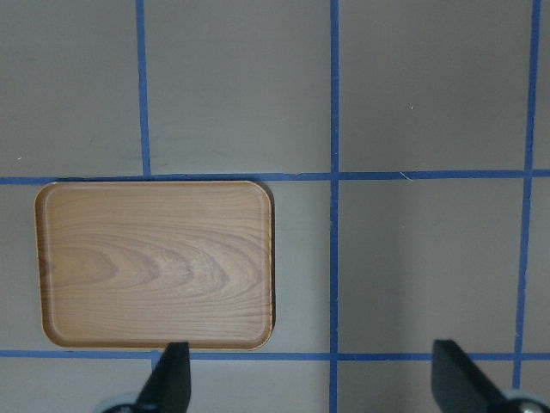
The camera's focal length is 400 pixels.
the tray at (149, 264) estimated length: 31 cm.
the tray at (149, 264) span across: 22 cm.
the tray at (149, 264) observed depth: 53 cm.
